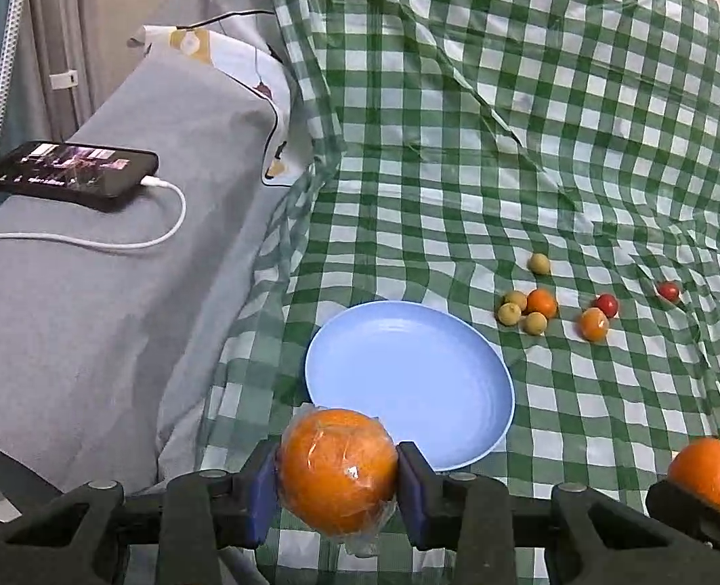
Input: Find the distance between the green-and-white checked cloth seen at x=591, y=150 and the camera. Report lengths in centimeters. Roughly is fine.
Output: About 76 cm
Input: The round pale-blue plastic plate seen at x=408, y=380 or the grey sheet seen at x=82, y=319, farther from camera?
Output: The round pale-blue plastic plate
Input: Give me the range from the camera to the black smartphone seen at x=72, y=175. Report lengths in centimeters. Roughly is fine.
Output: About 36 cm
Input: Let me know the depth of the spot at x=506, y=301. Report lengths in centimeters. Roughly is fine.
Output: About 58 cm
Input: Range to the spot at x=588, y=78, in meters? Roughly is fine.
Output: About 0.70 m
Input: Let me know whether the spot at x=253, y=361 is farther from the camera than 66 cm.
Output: No
